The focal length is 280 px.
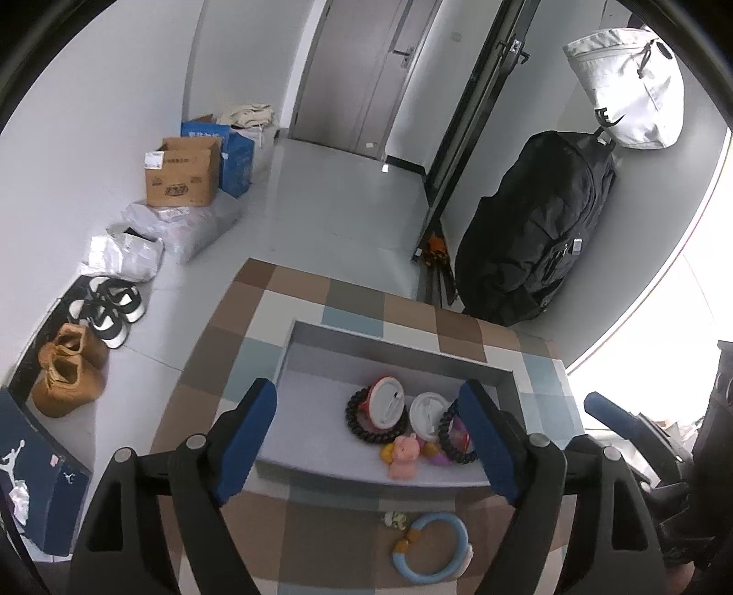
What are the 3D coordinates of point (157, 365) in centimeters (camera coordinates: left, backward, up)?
(52.3, -56.3, -13.3)

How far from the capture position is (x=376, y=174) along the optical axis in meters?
1.910

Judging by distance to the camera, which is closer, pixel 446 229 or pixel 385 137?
pixel 446 229

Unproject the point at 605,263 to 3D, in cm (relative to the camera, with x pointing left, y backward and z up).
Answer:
(-43.3, -36.7, 8.8)

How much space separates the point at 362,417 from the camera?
0.686 feet

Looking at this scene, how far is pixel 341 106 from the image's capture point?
1.877m

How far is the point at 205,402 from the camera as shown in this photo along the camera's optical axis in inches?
7.06

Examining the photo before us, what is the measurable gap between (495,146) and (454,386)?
1100 millimetres

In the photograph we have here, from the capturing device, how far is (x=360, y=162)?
6.688 feet

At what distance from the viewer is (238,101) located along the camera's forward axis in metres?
1.172

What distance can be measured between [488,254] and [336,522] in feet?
1.731

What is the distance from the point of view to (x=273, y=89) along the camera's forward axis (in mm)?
1496

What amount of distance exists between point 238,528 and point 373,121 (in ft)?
8.240

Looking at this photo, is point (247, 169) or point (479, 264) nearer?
point (479, 264)

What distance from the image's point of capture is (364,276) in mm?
1037

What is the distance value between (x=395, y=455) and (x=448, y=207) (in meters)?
1.385

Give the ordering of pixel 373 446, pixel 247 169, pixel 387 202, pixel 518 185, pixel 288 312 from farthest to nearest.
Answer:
pixel 387 202 → pixel 247 169 → pixel 518 185 → pixel 288 312 → pixel 373 446
